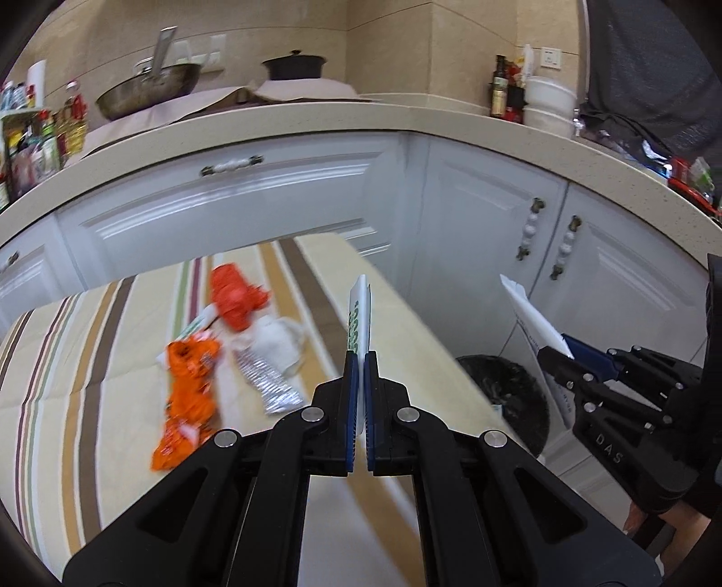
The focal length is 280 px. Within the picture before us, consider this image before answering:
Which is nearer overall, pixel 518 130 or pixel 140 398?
pixel 140 398

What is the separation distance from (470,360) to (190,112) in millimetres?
736

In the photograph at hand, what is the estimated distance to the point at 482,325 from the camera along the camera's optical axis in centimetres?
59.8

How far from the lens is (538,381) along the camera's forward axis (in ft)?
1.54

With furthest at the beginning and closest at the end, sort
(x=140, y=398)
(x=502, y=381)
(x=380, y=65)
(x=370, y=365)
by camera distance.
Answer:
1. (x=380, y=65)
2. (x=502, y=381)
3. (x=140, y=398)
4. (x=370, y=365)

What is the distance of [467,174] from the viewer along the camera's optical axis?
50.3 centimetres

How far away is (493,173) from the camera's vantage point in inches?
17.57

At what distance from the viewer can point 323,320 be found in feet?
0.95

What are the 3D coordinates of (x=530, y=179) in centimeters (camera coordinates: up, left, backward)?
(19.0, -28.6, -38.3)

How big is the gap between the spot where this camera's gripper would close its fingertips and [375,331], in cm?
14.9

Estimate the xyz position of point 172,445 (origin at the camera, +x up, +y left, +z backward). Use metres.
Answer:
(-0.104, 0.129, -0.135)

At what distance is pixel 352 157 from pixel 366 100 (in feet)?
0.45

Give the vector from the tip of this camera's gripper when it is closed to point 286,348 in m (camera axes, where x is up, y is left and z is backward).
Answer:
(-0.013, 0.064, -0.095)

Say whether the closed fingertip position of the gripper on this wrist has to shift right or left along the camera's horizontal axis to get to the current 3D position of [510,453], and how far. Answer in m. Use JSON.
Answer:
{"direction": "right", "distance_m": 0.040}

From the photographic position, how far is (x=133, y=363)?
218 millimetres

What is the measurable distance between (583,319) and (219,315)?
0.55 meters

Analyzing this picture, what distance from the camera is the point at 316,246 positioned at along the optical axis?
0.42 meters

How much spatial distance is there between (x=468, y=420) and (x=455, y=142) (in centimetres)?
52.1

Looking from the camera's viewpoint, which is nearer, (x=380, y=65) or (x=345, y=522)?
(x=345, y=522)

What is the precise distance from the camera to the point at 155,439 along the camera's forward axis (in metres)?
0.16

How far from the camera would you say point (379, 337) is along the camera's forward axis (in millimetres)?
271

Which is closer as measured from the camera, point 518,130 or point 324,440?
point 324,440

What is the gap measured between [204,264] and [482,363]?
549mm

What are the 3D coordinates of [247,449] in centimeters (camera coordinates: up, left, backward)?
(-4.7, 3.4, -6.8)

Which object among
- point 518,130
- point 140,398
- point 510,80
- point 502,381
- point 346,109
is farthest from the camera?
point 510,80

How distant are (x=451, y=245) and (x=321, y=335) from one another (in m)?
0.45

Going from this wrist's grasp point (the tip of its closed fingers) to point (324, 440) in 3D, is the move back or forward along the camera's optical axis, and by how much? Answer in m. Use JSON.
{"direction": "back", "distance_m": 0.059}
